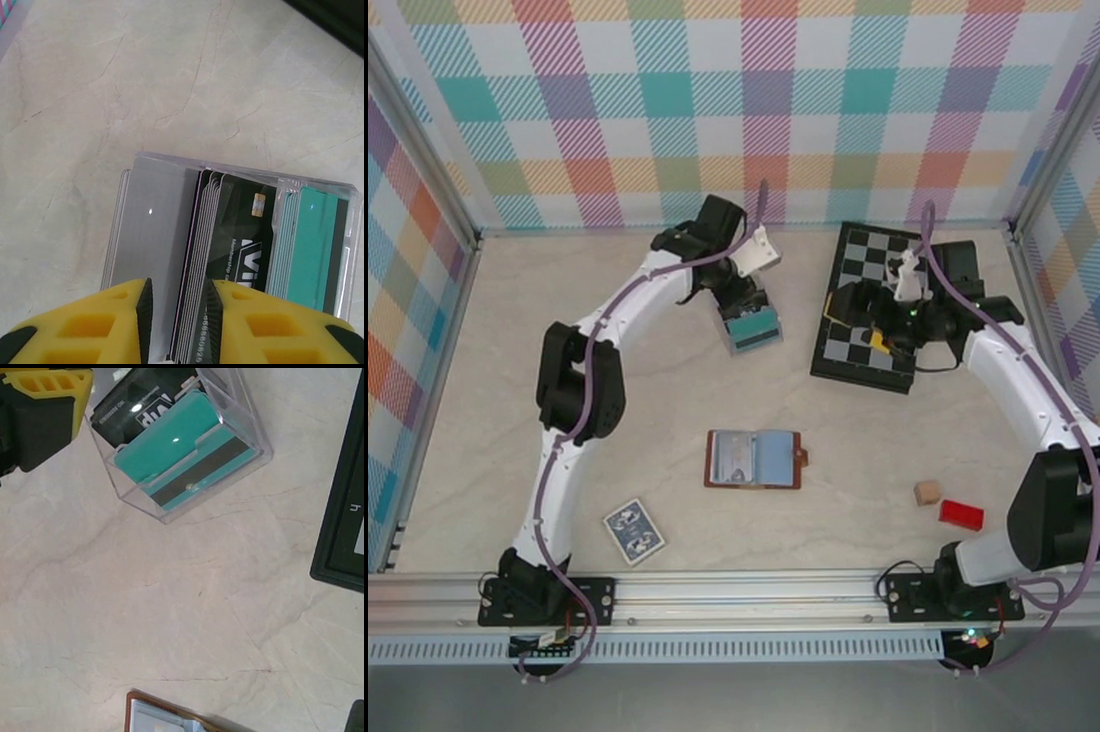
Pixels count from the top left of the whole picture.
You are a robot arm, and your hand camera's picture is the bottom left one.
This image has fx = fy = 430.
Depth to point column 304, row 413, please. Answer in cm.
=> 28.1 cm
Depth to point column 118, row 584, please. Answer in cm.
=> 39.3 cm
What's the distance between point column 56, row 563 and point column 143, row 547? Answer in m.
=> 0.138 m
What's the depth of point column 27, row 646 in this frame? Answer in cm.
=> 50.1 cm
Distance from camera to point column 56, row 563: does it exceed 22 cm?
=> yes
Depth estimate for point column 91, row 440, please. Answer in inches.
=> 16.6 in
